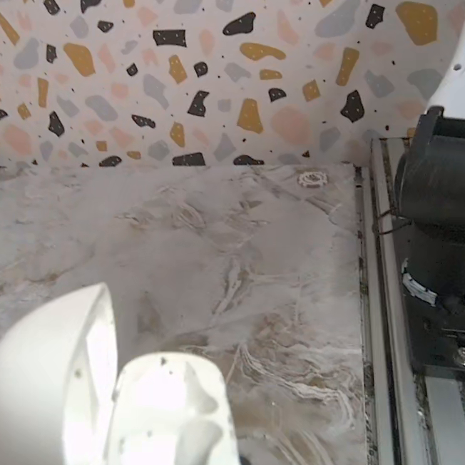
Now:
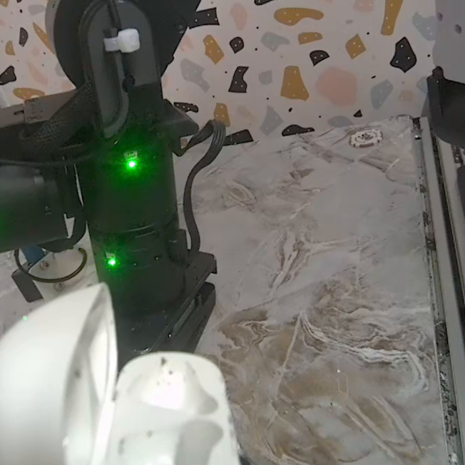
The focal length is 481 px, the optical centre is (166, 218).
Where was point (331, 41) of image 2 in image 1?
[290, 81]
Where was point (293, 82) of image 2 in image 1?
[250, 114]
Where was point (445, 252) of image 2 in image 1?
[376, 298]
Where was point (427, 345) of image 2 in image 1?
[356, 386]
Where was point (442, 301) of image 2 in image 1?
[371, 345]
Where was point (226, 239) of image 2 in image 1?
[173, 260]
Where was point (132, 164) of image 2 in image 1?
moved
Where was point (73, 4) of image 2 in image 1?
moved
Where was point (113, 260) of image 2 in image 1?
moved
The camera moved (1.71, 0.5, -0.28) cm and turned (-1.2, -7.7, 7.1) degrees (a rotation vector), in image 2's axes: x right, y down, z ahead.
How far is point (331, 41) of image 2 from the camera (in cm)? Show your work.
Same point in image 1: (290, 81)
Lens distortion: small, but non-square pixels can throw off triangulation
Depth by eye ≈ 68.9 cm
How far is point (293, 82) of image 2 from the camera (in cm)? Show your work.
Same point in image 1: (250, 114)
Lens distortion: small, but non-square pixels can throw off triangulation
Depth by eye ≈ 73.6 cm
